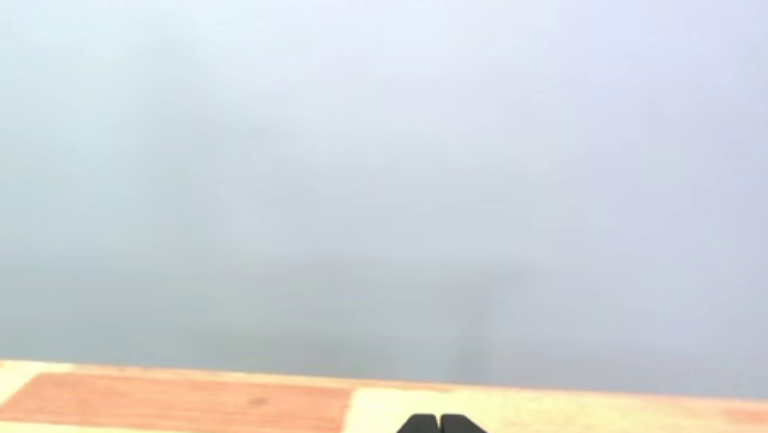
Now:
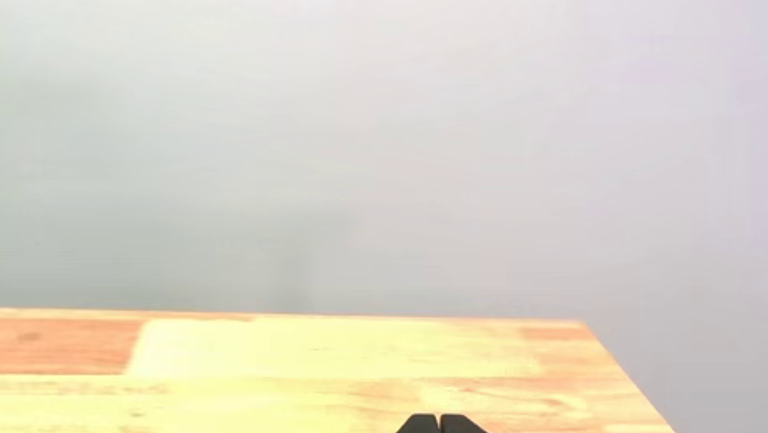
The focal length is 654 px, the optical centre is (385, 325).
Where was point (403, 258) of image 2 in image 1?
[587, 312]
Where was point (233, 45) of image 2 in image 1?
[426, 114]
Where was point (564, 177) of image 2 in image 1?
[767, 229]
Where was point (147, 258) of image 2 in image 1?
[340, 310]
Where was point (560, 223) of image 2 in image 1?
[762, 277]
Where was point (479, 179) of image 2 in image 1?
[671, 232]
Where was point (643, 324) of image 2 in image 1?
out of view
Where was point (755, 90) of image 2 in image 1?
out of view
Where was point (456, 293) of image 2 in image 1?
[643, 348]
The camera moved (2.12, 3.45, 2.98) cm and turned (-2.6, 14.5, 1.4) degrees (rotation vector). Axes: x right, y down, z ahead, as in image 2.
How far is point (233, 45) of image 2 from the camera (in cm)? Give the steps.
Match in image 1: (426, 114)
Lens distortion: small
With the camera's turn undone = (426, 114) rotated by (2.6, -14.5, -1.4) degrees = (252, 78)
Parallax in y = 78 − 45 = 33 px
Pixels from centre = 78 − 325 = -247 px
Depth = (focal length × move down − pixels from centre × move ahead) ÷ parallax = (654 × 3.45 − (-247) × 2.98) ÷ 33 = (2256.3 − (-736.06)) ÷ 33 = 2992.36 ÷ 33 = 90.7 cm
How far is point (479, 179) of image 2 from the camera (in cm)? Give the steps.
Match in image 1: (671, 232)
Lens distortion: small
With the camera's turn undone = (671, 232) rotated by (2.6, -14.5, -1.4) degrees = (489, 205)
Parallax in y = 205 − 179 = 26 px
Pixels from centre = 205 − 325 = -120 px
Depth = (focal length × move down − pixels from centre × move ahead) ÷ parallax = (654 × 3.45 − (-120) × 2.98) ÷ 26 = (2256.3 − (-357.6)) ÷ 26 = 2613.9 ÷ 26 = 100.5 cm
